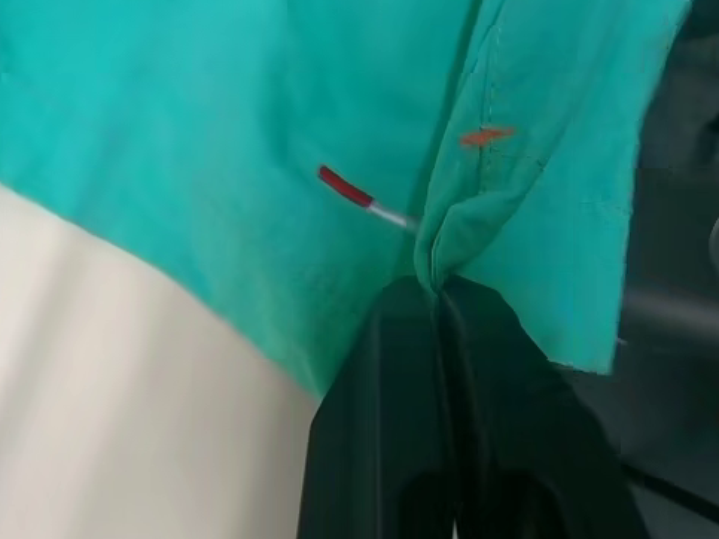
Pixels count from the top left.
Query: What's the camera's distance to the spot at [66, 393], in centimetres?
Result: 12.8 cm or so.
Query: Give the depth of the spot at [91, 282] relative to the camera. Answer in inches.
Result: It's 5.1 in away.
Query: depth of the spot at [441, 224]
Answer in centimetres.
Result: Close to 9.6 cm.
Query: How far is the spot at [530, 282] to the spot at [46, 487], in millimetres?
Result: That's roughly 109 mm.
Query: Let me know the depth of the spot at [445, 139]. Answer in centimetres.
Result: It's about 10.2 cm away.
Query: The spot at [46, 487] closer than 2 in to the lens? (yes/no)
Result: no
